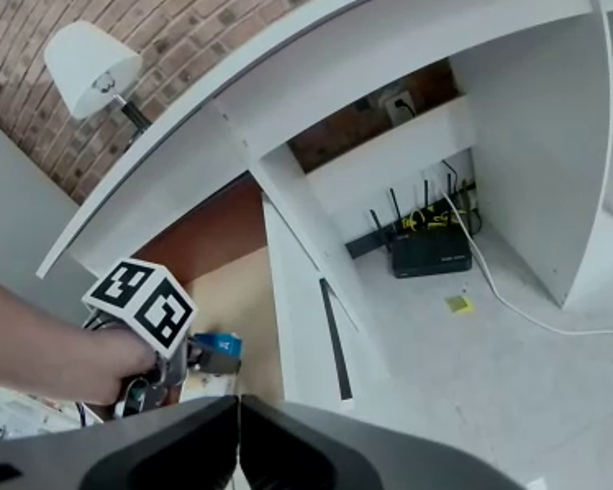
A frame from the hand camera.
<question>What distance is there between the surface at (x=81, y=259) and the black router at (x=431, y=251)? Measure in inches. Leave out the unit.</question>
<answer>36.4</answer>
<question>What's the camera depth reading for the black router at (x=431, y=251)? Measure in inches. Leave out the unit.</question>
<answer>31.9</answer>
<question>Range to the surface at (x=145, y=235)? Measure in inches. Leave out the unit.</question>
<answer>11.3</answer>
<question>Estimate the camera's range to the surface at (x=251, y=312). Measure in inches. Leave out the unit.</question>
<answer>13.7</answer>
